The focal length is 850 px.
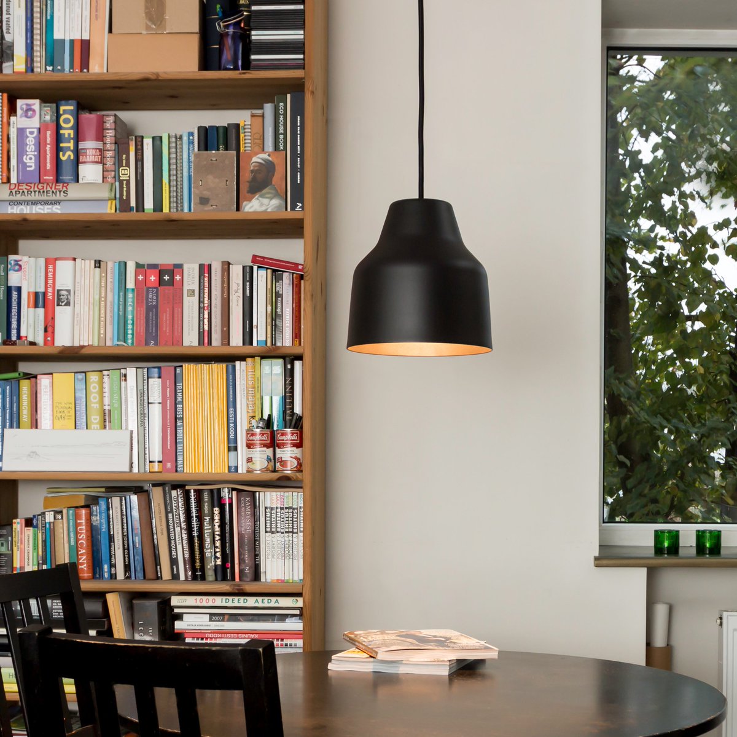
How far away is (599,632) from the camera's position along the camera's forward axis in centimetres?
248

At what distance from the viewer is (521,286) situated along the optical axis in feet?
8.36

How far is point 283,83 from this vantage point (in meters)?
2.33

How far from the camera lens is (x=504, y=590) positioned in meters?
2.51

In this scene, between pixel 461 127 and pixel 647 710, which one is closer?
pixel 647 710

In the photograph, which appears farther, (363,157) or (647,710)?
(363,157)

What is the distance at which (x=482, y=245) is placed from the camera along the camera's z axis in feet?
8.39

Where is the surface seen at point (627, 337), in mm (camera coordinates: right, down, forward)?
(846, -102, 2771)

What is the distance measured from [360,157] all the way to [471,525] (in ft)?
3.79

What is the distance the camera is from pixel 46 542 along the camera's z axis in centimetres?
236

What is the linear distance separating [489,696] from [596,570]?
103 centimetres

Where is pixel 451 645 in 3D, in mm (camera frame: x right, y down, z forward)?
(174, 584, 1792)

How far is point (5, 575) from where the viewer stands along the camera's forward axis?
173 cm

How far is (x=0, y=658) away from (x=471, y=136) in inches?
78.9

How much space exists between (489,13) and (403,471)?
1411 millimetres

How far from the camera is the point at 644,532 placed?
8.87ft

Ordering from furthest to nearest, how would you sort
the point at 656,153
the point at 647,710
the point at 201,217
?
the point at 656,153 → the point at 201,217 → the point at 647,710

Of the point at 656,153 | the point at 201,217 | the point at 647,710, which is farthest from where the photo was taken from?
the point at 656,153

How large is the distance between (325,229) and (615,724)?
1590 mm

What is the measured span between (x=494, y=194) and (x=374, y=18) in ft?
2.17

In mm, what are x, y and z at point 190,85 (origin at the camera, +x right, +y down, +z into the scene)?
(-495, -786, 2357)

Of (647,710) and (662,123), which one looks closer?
(647,710)

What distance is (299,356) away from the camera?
240cm
